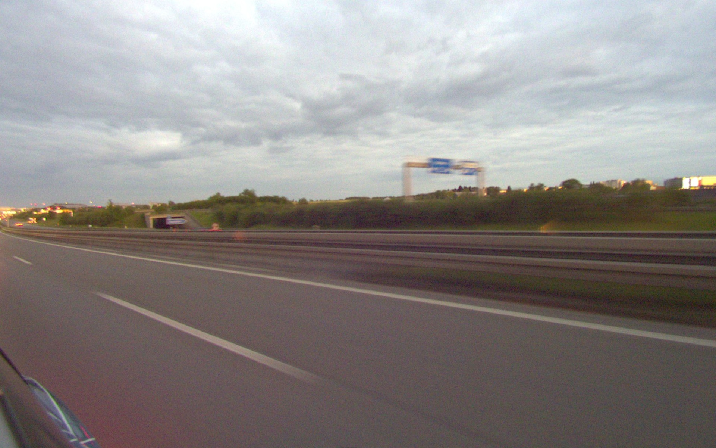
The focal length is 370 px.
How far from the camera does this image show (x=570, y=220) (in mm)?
32618

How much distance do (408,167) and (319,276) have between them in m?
45.7

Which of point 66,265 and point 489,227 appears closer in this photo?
point 66,265

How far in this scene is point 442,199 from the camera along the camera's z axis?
47.6 metres

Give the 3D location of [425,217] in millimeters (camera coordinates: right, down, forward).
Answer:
(8531, -649, 43258)

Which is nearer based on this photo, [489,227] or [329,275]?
[329,275]

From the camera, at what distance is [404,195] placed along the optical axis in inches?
2177

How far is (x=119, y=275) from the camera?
40.7ft

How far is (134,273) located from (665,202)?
1425 inches

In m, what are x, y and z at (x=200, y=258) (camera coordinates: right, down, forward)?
(-7.50, 1.71, 18.32)

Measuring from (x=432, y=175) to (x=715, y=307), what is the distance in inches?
2064

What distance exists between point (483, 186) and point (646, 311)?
191ft

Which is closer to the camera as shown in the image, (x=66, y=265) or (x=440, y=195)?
(x=66, y=265)

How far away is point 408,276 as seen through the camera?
381 inches

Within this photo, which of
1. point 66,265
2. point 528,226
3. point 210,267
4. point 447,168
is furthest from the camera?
point 447,168

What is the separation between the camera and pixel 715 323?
203 inches

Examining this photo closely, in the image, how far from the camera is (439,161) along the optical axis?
57.7 meters

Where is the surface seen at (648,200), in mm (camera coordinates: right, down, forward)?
(23142, -1710, 29105)

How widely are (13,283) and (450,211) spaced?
36.2 meters

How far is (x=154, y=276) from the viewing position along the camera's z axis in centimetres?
1180

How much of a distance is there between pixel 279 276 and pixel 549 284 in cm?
722

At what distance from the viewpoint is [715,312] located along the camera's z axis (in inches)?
217

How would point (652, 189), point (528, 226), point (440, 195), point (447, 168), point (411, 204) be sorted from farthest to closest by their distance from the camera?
point (447, 168) > point (411, 204) > point (440, 195) > point (528, 226) > point (652, 189)
